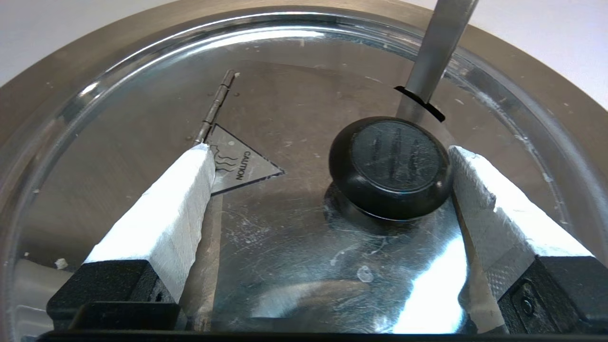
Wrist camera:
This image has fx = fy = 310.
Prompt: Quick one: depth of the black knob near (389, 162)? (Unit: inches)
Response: Depth: 4.2in.

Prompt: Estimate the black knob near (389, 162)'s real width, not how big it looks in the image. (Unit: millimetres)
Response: Looks like 42mm.

